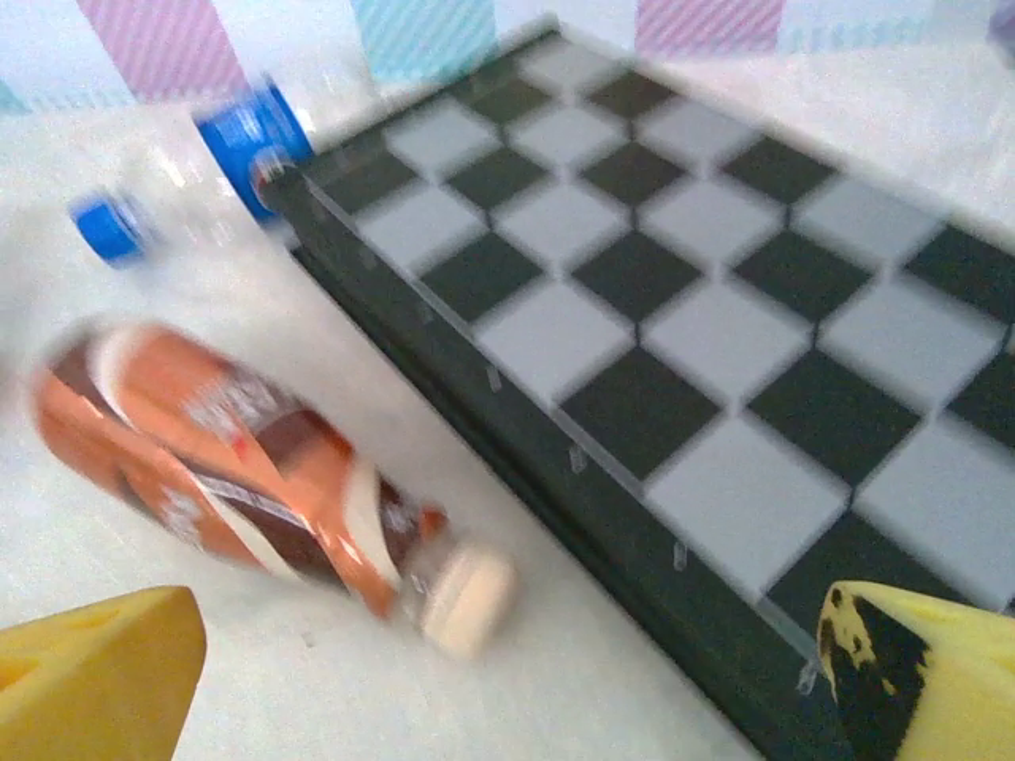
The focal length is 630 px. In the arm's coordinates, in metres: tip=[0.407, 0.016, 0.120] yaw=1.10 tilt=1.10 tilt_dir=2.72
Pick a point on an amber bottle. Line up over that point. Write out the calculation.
Amber bottle: pixel (238, 458)
Spot straight below the gripper: (542, 726)
Error right in the image ≈ -0.084 m
Error up in the image ≈ 0.063 m
Image right, in the arm's axes = (cos(yaw), sin(yaw)) = (cos(1.10), sin(1.10)) = (0.454, 0.891)
Image up, in the arm's axes = (-sin(yaw), cos(yaw)) = (-0.891, 0.454)
Move = error right × image right + error up × image up = -0.084 × (0.454, 0.891) + 0.063 × (-0.891, 0.454) = (-0.094, -0.046) m
Target = tip + move = (0.407, 0.016) + (-0.094, -0.046) = (0.313, -0.030) m
Length of the move = √((-0.094)² + (-0.046)²) = 0.105 m
Lined up before the move (within 0.02 m)? 0.105 ≥ 0.02, so no
